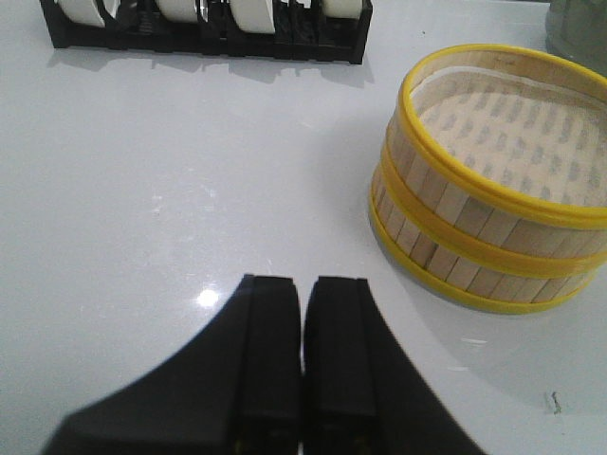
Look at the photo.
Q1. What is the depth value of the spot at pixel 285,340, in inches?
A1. 3.5

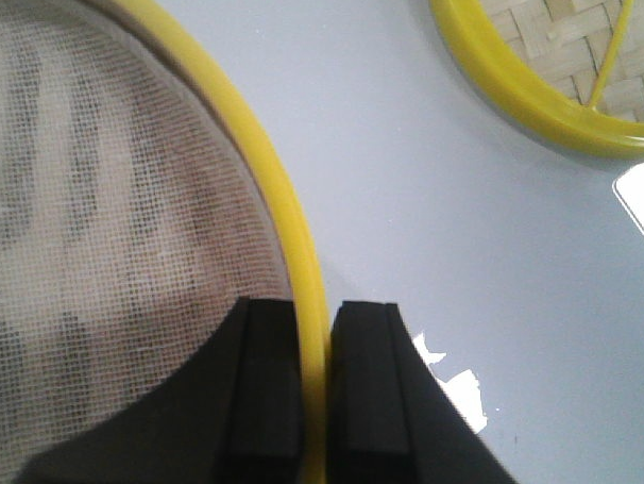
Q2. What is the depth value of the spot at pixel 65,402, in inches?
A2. 5.4

